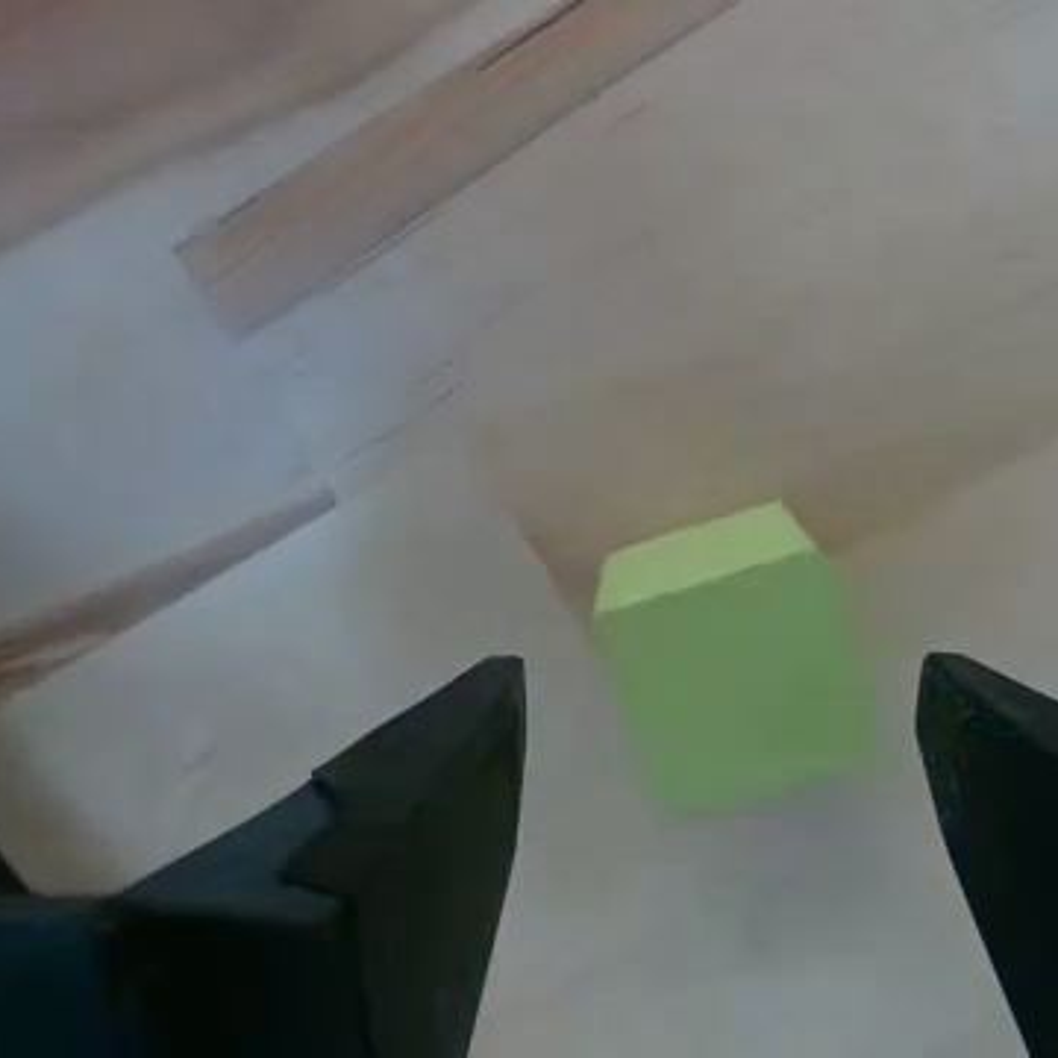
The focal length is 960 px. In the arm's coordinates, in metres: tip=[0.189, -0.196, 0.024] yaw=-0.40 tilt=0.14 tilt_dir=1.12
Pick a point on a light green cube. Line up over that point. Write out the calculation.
Light green cube: pixel (727, 653)
Where the gripper would land: (728, 676)
Offset right in the picture: about 0.000 m
Offset up in the picture: about 0.003 m
Picture right, in the arm's axes = (cos(yaw), sin(yaw)) = (cos(-0.40), sin(-0.40)) = (0.921, -0.389)
Picture up, in the arm's axes = (-sin(yaw), cos(yaw)) = (0.389, 0.921)
Move = offset right * picture right + offset up * picture up = 0.000 * (0.921, -0.389) + 0.003 * (0.389, 0.921) = (0.001, 0.003) m
Target = tip + move = (0.189, -0.196) + (0.001, 0.003) = (0.190, -0.193) m
Distance to move = sqrt(0.001^2 + 0.003^2) = 0.003 m
Lined up already (within 0.02 m)? 0.003 < 0.02, so yes
